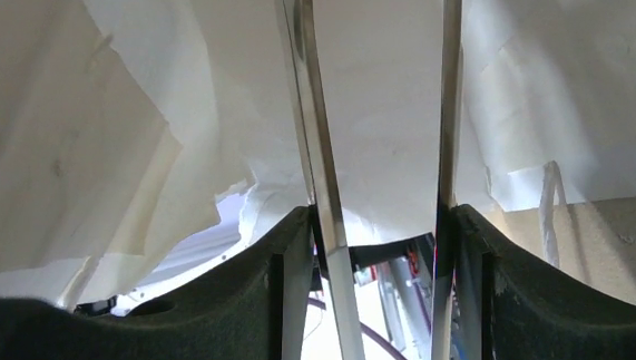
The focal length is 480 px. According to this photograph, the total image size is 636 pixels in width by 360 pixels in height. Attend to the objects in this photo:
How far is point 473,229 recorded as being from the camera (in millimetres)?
113

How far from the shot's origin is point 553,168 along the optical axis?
0.138 m

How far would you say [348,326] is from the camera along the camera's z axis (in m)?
0.137

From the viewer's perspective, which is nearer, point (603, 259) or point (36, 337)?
point (36, 337)

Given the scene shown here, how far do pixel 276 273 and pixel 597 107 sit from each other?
3.24 inches

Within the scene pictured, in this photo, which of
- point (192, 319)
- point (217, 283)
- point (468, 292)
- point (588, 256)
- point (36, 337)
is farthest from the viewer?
point (588, 256)

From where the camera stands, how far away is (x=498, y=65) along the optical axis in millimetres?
155

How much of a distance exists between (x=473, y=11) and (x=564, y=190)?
70 mm

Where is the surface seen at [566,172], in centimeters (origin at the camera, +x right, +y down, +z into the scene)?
(7.2, -0.2, 13.0)

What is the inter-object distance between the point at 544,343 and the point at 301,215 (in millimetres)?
81

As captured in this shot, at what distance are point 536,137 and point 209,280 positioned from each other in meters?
0.107

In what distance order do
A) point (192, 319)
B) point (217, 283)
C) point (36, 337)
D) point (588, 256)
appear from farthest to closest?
point (588, 256) → point (217, 283) → point (192, 319) → point (36, 337)

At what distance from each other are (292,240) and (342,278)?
30mm

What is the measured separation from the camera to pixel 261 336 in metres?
0.086

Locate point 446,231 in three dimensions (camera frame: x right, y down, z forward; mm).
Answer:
(36, 15, 133)

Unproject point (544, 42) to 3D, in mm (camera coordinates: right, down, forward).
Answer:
(61, -37, 121)

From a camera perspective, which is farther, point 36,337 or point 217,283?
point 217,283

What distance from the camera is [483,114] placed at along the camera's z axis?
0.184 meters

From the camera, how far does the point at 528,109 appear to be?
0.143m

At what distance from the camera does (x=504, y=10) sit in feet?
0.455

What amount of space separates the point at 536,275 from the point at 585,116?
51 mm

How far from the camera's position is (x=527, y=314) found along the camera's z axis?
66 mm

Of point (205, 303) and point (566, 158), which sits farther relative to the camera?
point (566, 158)
